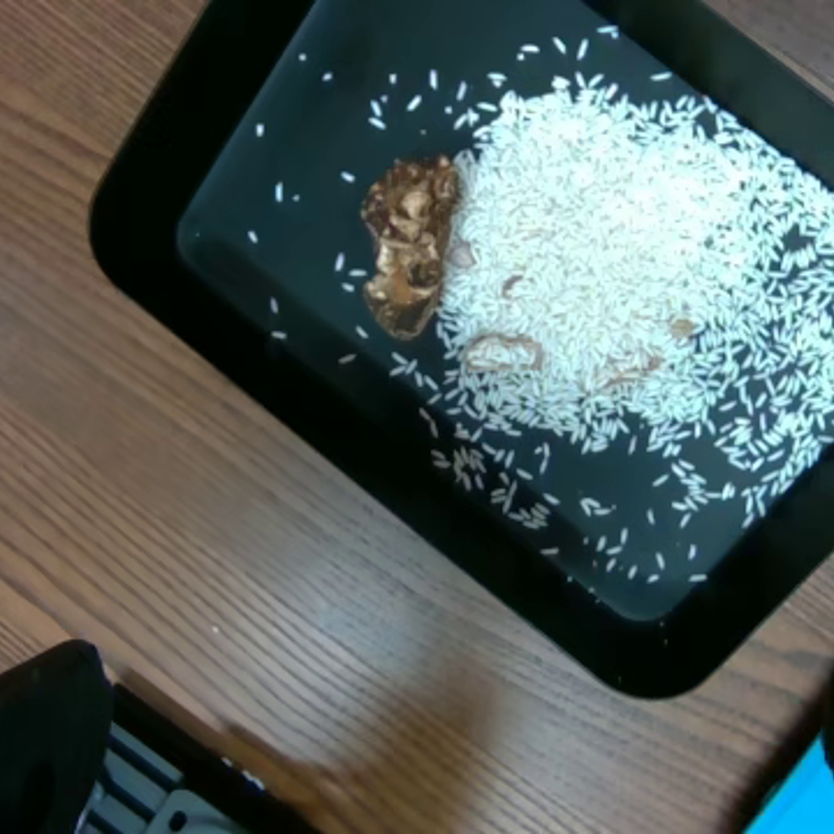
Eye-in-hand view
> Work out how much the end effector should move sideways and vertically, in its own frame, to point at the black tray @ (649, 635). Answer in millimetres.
69 mm right / 129 mm down
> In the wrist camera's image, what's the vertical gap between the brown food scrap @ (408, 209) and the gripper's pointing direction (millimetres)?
24 mm up
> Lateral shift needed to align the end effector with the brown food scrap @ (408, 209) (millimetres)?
21 mm left
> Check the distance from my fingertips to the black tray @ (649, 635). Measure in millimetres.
~211 mm
